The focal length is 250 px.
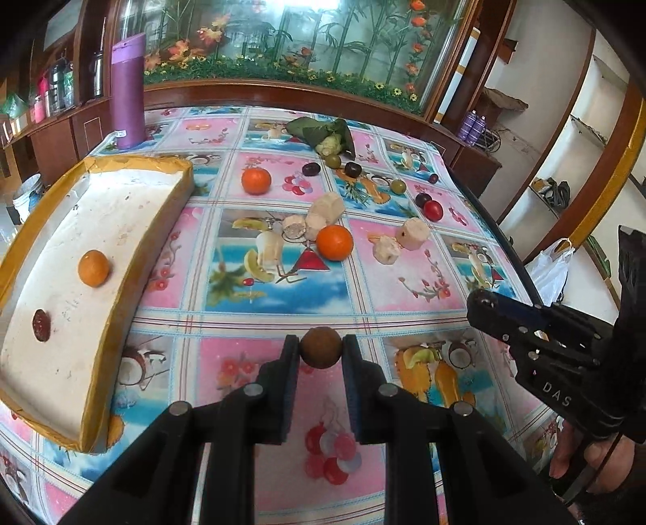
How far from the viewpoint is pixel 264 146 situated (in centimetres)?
36.4

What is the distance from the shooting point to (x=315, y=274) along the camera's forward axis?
0.226m

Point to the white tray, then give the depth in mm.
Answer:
[133, 225], 204 mm

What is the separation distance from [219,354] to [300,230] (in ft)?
0.453

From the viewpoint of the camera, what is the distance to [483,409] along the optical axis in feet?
0.565

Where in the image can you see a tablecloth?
(403, 290)

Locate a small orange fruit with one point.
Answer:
[93, 268]

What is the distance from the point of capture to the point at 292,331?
0.611 ft

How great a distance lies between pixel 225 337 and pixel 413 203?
335 millimetres

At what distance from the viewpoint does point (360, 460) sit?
0.134 meters

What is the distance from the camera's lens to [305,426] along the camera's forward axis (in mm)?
144

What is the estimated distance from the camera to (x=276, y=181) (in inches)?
11.98

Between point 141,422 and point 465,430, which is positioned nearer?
point 465,430

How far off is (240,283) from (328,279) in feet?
0.260

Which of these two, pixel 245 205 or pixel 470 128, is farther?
pixel 470 128

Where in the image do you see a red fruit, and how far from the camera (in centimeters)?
[432, 211], 33.0 centimeters

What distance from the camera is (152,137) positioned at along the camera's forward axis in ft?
1.096

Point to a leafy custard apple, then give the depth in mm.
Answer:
(330, 141), 360 mm

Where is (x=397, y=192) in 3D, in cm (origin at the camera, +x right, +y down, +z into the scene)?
(12.2, -13.5, 36.0)

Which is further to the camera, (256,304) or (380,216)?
(380,216)

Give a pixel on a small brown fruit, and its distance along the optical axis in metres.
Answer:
[321, 348], 0.108 metres

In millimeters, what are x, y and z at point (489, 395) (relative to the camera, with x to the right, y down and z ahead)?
(168, 116, 183)

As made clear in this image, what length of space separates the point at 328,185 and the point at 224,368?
26.8 centimetres
